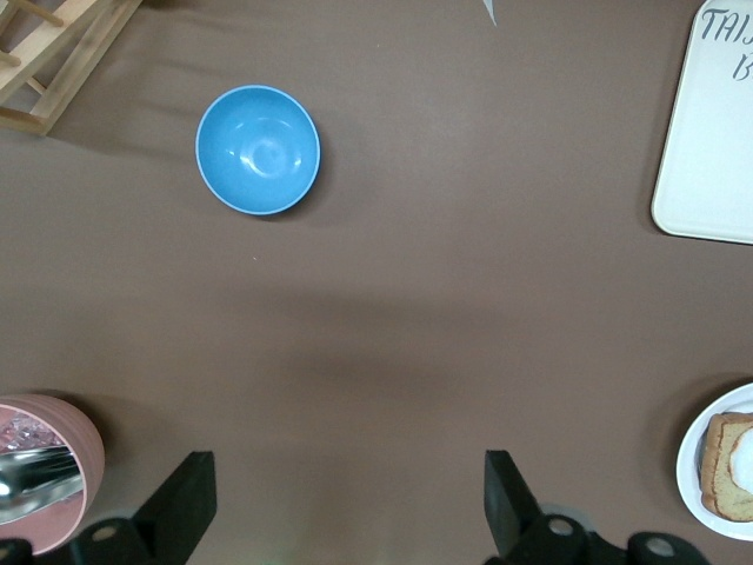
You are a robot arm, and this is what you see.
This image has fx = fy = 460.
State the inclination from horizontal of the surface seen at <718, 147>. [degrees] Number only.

0

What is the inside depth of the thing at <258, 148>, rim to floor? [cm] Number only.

3.8

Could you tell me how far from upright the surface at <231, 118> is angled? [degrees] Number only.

42

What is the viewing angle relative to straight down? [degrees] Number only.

10

